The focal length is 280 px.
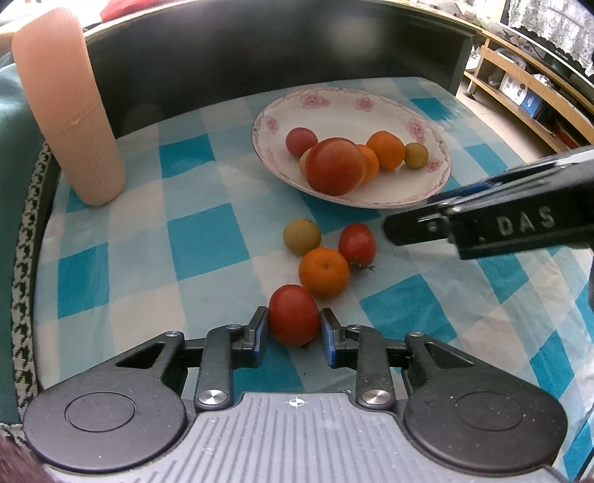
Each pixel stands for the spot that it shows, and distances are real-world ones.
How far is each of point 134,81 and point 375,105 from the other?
0.269 meters

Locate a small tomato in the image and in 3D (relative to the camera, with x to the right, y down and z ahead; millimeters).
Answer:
[357,243], at (39, -5, 176)

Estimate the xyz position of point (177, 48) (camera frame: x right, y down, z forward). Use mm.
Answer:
(-124, -211, 212)

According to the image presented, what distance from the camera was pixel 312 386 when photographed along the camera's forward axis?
14.8cm

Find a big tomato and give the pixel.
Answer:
(335,166)

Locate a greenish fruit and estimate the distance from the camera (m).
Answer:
[302,236], 0.184 m

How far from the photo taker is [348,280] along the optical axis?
16.9 cm

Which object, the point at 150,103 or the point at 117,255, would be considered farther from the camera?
the point at 150,103

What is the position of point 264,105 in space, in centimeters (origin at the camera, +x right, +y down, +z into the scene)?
(-3.8, -17.2, 29.5)

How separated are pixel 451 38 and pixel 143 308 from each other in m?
0.543

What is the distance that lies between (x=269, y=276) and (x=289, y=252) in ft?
0.077

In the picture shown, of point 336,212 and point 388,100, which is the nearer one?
point 336,212

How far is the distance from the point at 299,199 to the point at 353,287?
0.277ft

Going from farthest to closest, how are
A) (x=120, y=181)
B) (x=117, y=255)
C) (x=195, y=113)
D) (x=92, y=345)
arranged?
(x=195, y=113), (x=120, y=181), (x=117, y=255), (x=92, y=345)

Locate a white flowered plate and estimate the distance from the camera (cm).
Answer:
(334, 100), 27.4 cm

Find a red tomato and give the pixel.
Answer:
[293,312]

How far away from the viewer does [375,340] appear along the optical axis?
0.096 meters

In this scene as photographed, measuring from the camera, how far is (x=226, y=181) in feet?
0.761

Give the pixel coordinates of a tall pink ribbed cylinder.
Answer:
(70, 108)

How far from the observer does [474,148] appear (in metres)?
0.280

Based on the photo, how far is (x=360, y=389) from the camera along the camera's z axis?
6.7 cm

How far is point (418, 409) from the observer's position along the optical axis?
0.181 ft

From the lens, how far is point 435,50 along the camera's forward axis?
318mm
